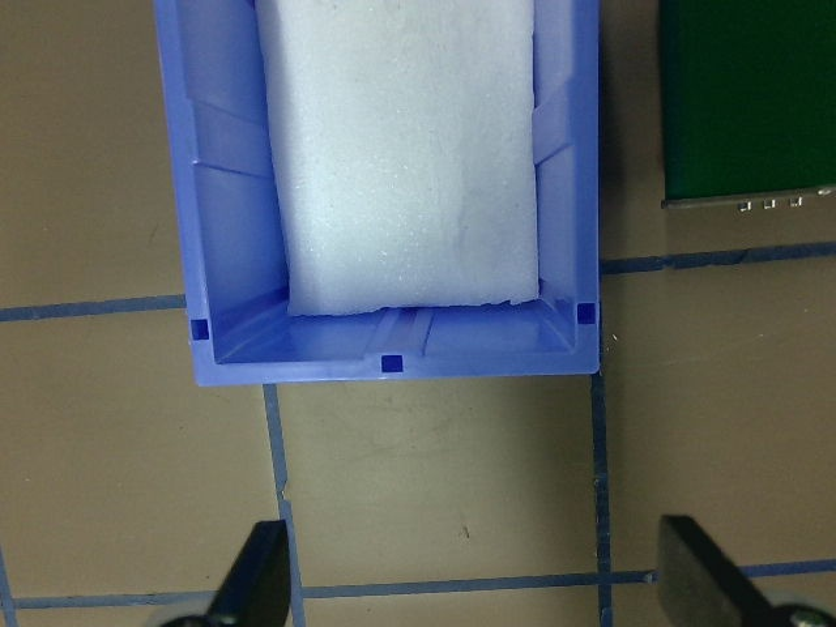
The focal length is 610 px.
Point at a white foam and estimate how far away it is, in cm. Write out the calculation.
Pixel: (401, 98)
Edge pixels: (273, 157), (531, 152)
Span in pixels = √((531 - 273)² + (157 - 152)²) = 258 px
Real span ≈ 16.3 cm
Distance from the camera = focal length · real span / span in pixels = 610 · 16.3 / 258 = 38.5 cm
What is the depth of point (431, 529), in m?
0.464
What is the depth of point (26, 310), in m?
0.449
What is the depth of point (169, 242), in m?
0.435
